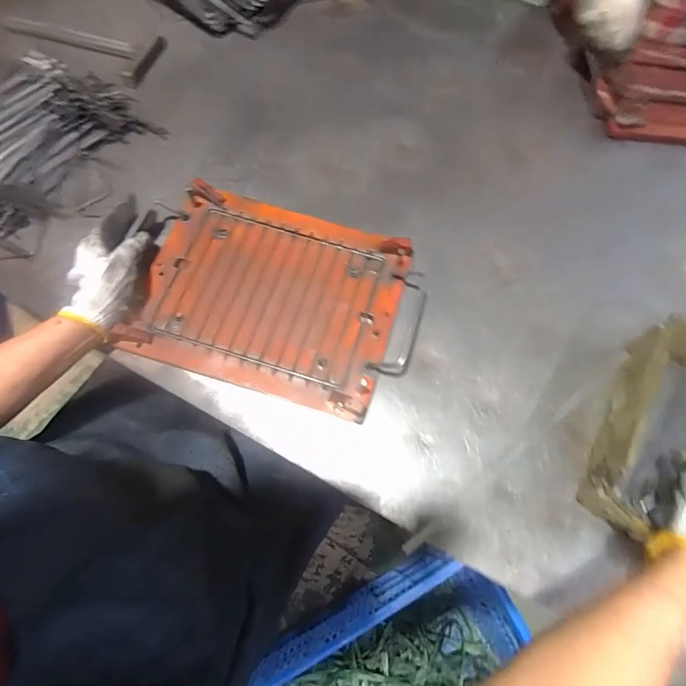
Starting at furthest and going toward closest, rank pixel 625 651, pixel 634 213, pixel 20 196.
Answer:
pixel 634 213 > pixel 20 196 > pixel 625 651

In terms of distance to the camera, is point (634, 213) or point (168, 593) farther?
point (634, 213)

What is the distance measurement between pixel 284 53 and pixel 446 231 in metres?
0.418

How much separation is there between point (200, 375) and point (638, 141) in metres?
0.746

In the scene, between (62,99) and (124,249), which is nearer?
(124,249)

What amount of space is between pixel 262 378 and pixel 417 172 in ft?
1.266

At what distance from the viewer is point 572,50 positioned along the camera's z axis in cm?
78.1

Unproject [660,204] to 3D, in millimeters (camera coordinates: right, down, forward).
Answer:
(469, -205, 626)

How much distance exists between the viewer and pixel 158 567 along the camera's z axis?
0.956ft

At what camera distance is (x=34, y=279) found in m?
0.528

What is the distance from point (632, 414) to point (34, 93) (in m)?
0.838

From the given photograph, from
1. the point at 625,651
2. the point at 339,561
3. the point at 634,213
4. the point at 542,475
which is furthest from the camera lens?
the point at 339,561

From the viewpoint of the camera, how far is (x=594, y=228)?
0.604m

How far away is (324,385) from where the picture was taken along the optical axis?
48.8 cm

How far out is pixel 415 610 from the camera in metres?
1.027

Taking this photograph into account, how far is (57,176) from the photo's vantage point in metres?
0.570

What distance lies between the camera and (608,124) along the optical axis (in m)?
0.661

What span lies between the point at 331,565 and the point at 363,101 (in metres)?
1.005

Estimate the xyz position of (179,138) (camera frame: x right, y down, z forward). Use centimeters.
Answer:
(-24.3, -30.4, 63.0)

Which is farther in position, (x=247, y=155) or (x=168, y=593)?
(x=247, y=155)

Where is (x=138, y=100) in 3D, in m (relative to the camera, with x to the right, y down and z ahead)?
(-0.312, -0.370, 0.646)

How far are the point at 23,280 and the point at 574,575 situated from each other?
0.716 metres

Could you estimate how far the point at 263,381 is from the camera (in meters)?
0.490
